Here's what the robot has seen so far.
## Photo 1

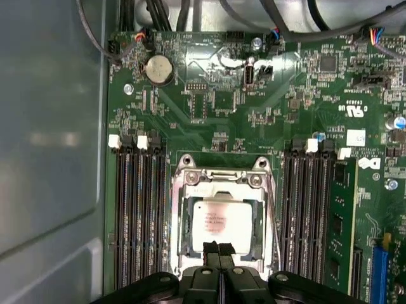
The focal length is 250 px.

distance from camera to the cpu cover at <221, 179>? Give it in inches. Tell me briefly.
Looks like 7.1 inches.
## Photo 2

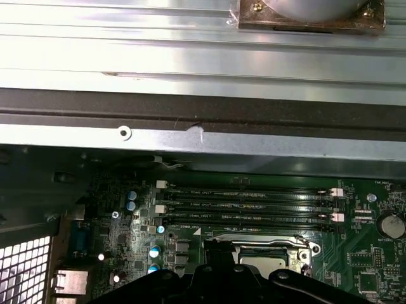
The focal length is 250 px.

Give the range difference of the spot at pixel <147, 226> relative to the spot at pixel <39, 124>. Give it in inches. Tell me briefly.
Something like 5.5 inches.
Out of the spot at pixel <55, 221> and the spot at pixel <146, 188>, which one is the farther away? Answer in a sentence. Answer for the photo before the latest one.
The spot at pixel <146, 188> is further away.
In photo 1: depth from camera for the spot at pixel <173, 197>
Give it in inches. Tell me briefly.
7.4 inches from the camera.
